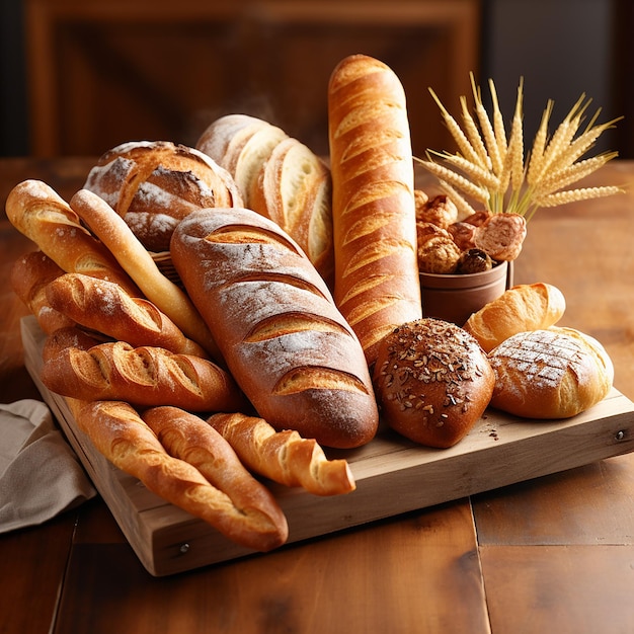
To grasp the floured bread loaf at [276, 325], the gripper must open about 0.11m.
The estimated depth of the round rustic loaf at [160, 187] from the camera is 1.44m.
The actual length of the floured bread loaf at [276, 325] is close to 0.26m.
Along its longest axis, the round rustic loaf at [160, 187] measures 0.16m.
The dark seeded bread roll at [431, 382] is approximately 0.10m in width.
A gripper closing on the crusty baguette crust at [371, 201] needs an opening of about 0.08m.
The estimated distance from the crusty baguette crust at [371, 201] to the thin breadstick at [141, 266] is 0.28m.
